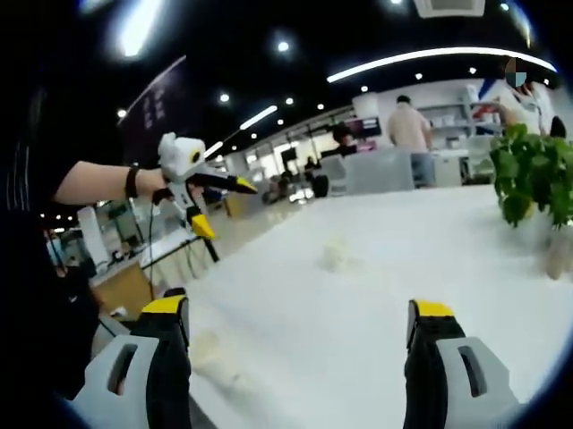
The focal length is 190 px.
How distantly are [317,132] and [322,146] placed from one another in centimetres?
46.0

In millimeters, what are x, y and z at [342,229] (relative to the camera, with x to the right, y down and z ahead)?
(180, 46, 725)

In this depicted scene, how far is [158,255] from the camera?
0.58 metres

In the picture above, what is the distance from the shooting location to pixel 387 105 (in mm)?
3849

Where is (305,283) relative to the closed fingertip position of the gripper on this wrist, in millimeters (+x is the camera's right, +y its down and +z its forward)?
(13, 112, 331)

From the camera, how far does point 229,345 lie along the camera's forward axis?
302mm

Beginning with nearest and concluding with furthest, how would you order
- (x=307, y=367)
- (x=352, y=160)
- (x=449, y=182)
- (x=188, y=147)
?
(x=307, y=367) → (x=188, y=147) → (x=352, y=160) → (x=449, y=182)

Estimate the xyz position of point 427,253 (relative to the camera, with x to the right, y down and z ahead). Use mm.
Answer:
(336, 92, 398)

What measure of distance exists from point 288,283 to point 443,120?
16.457 ft

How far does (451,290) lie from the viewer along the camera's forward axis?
0.837ft

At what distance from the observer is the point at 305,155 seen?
545.1 centimetres

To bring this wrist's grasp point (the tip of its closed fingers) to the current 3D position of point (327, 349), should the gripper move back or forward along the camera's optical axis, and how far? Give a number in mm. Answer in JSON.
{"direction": "forward", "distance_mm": 128}

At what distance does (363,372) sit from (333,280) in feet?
0.85

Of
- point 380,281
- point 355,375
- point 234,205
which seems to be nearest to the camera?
point 355,375

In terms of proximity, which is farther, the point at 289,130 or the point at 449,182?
the point at 289,130

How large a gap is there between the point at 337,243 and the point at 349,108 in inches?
215.55

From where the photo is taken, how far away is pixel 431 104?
3.09 meters

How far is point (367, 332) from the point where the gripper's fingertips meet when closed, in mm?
222

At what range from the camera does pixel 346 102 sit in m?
4.54

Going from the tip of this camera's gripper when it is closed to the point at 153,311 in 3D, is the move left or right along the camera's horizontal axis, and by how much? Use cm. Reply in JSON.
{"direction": "left", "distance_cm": 8.5}

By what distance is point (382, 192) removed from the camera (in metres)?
1.06

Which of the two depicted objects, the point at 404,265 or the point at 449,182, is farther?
the point at 449,182

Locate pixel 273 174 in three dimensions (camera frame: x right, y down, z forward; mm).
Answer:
(-686, -1294, 5629)

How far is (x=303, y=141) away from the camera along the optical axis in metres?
5.42

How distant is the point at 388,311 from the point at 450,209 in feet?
1.79

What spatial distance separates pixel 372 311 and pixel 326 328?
9.2 centimetres

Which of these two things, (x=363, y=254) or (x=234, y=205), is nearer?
(x=363, y=254)
